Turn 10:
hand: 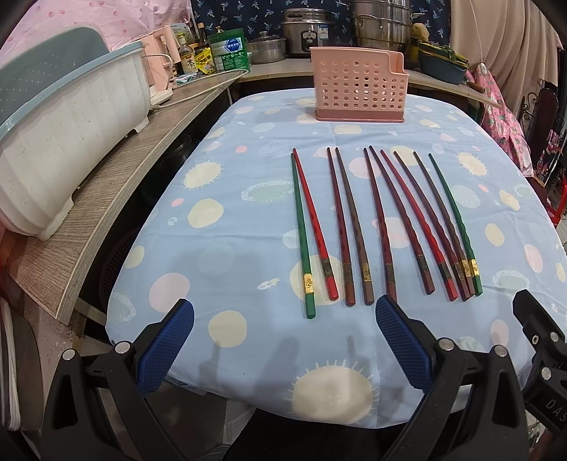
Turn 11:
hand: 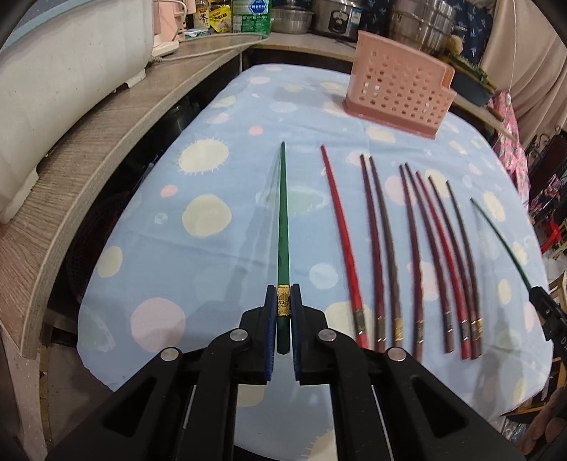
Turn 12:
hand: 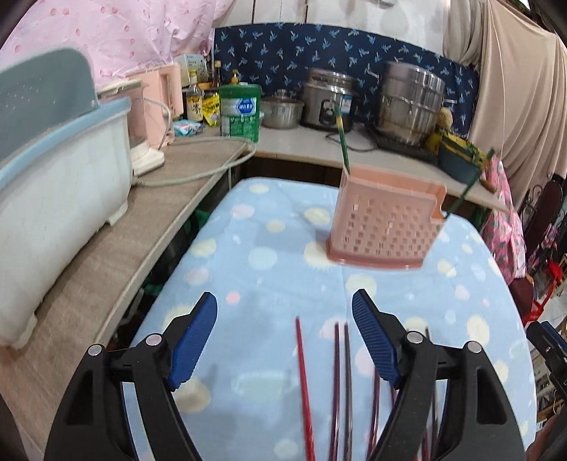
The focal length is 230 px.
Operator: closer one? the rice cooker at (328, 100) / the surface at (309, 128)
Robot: rice cooker at (328, 100)
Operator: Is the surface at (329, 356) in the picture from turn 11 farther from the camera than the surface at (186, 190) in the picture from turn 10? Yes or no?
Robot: no
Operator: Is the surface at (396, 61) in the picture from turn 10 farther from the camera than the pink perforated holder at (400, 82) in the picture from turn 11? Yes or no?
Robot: yes
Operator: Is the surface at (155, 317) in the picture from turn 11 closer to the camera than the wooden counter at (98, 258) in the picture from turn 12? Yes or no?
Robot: yes
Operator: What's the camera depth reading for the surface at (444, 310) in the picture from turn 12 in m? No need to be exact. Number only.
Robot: 0.28
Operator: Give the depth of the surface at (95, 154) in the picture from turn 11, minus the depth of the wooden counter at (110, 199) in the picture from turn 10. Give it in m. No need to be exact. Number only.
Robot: -0.06
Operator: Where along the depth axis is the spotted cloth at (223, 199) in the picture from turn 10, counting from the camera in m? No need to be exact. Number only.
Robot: 0.29
